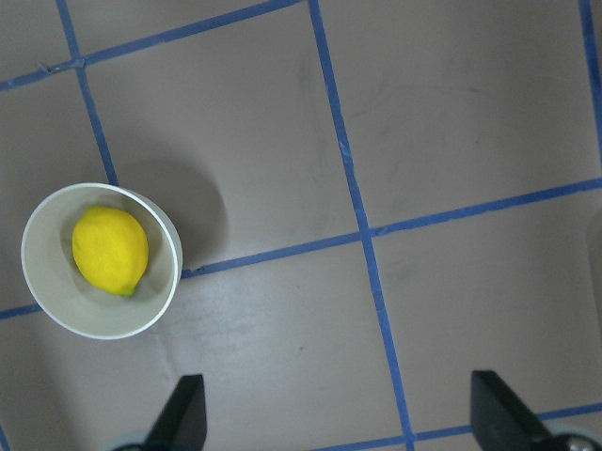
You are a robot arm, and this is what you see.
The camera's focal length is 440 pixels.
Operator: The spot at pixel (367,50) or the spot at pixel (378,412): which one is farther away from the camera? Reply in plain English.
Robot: The more distant is the spot at pixel (378,412).
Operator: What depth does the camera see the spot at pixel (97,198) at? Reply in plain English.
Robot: 43.5cm or so.
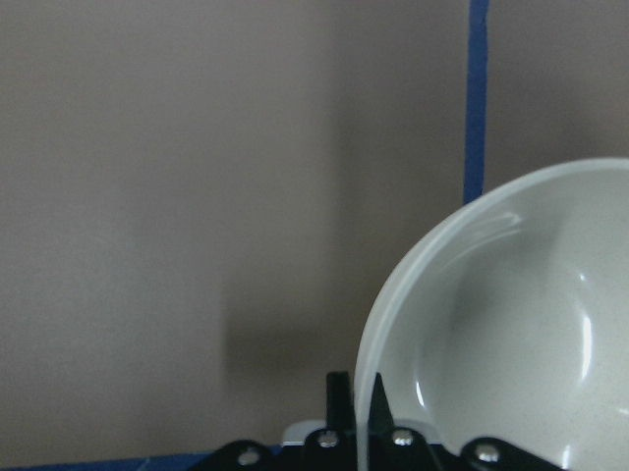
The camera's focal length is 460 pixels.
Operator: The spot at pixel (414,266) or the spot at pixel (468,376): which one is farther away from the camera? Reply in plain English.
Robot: The more distant is the spot at pixel (468,376).
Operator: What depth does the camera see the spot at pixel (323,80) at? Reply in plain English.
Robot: 18.7cm or so.
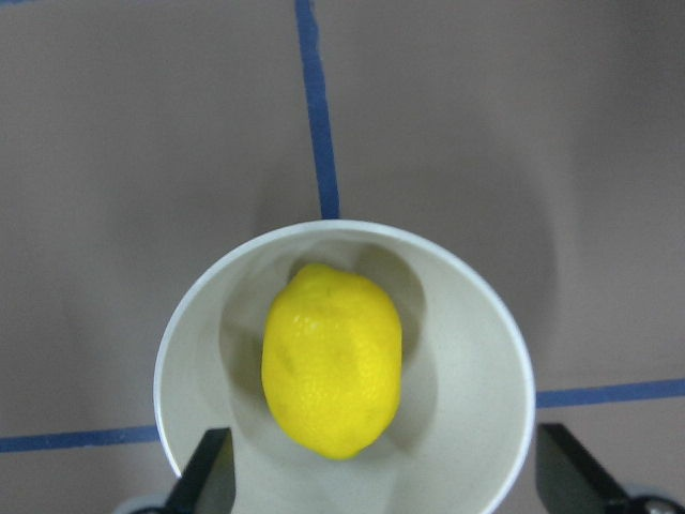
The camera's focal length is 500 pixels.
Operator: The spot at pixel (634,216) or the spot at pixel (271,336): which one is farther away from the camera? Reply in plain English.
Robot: The more distant is the spot at pixel (634,216).
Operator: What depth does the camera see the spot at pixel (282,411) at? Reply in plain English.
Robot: 21.1cm or so.
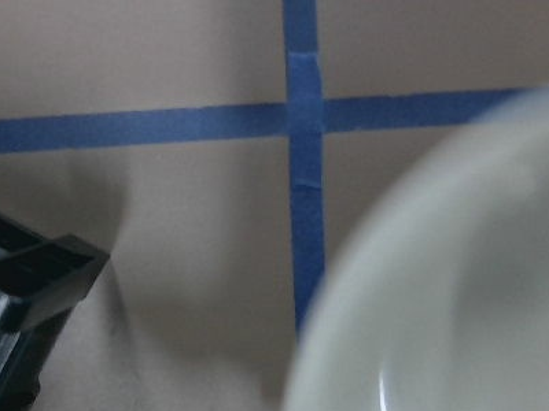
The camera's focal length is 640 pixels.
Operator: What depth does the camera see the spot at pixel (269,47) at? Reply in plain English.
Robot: 19.5cm or so.
